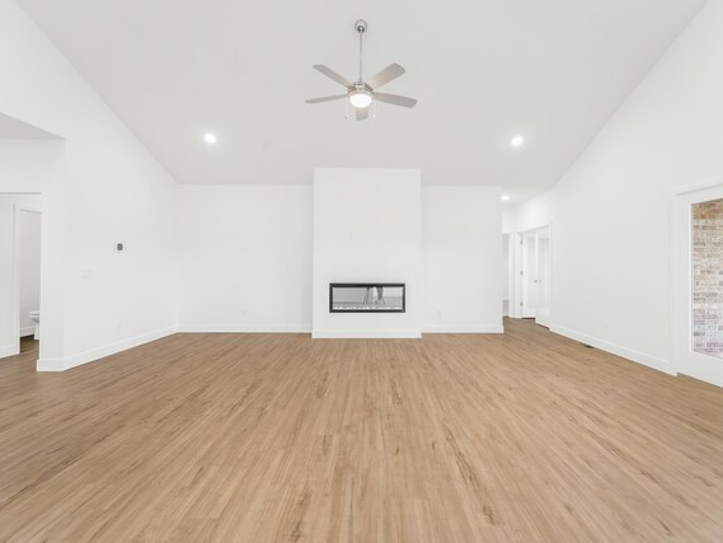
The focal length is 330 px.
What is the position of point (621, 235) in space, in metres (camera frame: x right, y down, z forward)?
(3.62, -0.49, 4.44)

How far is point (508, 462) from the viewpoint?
2.02 m

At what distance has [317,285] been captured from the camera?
19.4ft

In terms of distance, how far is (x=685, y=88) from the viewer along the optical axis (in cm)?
355

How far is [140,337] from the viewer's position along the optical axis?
213 inches

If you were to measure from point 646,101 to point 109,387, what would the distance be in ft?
23.1

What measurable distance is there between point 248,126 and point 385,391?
14.2ft

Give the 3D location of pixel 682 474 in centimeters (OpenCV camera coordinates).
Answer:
(188, 119, 185)

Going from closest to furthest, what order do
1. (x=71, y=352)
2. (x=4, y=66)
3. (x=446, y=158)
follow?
(x=4, y=66)
(x=71, y=352)
(x=446, y=158)

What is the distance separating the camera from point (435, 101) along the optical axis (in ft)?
15.0

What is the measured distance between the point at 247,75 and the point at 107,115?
6.94 ft

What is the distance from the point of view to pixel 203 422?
2637mm

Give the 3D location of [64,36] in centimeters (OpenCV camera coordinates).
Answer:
(-334, -265, 387)

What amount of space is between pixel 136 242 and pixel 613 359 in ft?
23.6

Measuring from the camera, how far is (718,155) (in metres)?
3.22

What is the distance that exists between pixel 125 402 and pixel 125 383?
2.02 feet

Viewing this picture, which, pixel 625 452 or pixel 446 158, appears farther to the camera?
pixel 446 158

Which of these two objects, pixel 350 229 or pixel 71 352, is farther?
pixel 350 229

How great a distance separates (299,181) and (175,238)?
2.62 metres

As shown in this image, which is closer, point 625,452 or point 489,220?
point 625,452

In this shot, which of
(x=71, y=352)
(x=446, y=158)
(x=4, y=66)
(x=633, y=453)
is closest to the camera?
(x=633, y=453)

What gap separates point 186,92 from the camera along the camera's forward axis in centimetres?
458

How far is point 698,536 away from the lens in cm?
142
